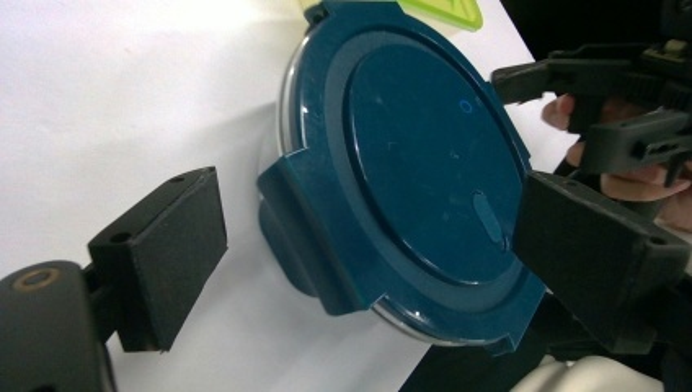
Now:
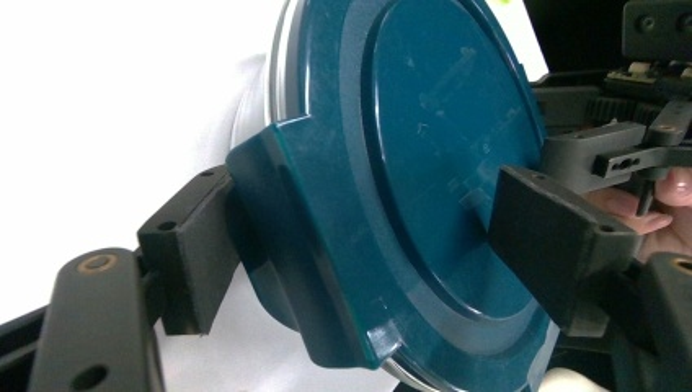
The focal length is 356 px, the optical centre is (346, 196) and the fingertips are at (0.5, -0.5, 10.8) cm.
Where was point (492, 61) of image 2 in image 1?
[456, 87]
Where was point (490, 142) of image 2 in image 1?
[458, 150]
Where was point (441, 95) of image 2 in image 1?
[408, 120]
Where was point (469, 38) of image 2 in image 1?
[432, 73]
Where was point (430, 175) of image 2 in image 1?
[407, 180]
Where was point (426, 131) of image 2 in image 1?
[396, 147]
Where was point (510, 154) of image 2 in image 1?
[480, 157]
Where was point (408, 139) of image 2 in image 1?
[381, 154]
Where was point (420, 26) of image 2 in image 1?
[386, 72]
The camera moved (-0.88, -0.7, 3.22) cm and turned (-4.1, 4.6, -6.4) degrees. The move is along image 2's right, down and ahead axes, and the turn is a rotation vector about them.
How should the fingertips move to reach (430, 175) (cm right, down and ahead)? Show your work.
Same point in image 1: (407, 180)
Lens distortion: small
Without the rotation = (407, 180) rotated by (4.1, -4.6, 6.4) degrees = (381, 160)
Parallax in x = 381 - 430 = -49 px
Pixels from centre = 381 - 346 = 35 px
Depth = (focal length * move right - pixels from centre * move ahead) / parallax = (356 * (-0.88) - 35 * 3.22) / (-49) = (-313.28 - 112.7) / (-49) = -425.98 / (-49) = 8.7 cm
Right of the camera = (x - centre x) * depth / focal length = (430 - 346) * 8.7 / 356 = 2.1 cm
Down from the camera = (y - centre y) * depth / focal length = (175 - 196) * 8.7 / 356 = -0.5 cm
From the fingertips = (right, down, depth) - fingertips = (2.1, -0.5, 8.7) - (0.5, -0.5, 10.8) = (1.6, 0.0, -2.1) cm
Would closing now pinch that exact spot? yes
